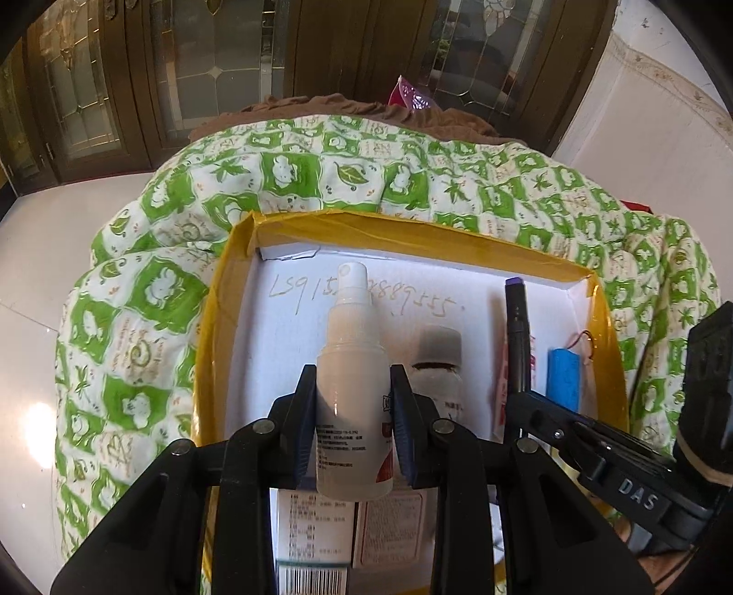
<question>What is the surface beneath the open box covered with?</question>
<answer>Green and white patterned fabric</answer>
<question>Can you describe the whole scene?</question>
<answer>A black gripper holds a white plastic bottle above an open box with yellow edges. Inside the box are another bottle, small printed packages, a black pen-like item and a blue object. The box rests on green and white patterned fabric, with dark doors with decorative glass panels behind it.</answer>
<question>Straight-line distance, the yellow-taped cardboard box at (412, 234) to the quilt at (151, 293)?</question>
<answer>0.164m.</answer>
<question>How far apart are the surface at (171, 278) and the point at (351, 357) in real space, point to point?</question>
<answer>0.119m.</answer>
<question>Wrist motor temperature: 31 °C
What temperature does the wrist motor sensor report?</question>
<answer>The wrist motor sensor reports 31 °C.</answer>
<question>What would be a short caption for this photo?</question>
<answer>Gripper holding a white bottle over a box</answer>
